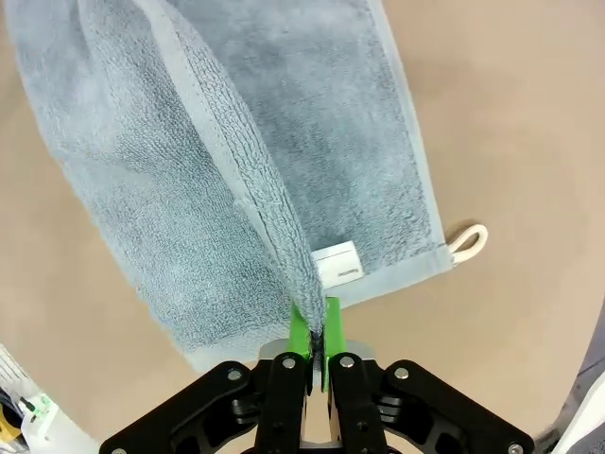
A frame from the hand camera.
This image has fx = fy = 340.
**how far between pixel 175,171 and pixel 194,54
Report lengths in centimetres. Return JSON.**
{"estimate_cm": 7.1}

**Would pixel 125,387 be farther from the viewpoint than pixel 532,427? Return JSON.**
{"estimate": false}

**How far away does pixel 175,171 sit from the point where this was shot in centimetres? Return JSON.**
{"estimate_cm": 17.3}

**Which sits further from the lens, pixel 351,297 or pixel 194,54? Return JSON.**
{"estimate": "pixel 351,297"}

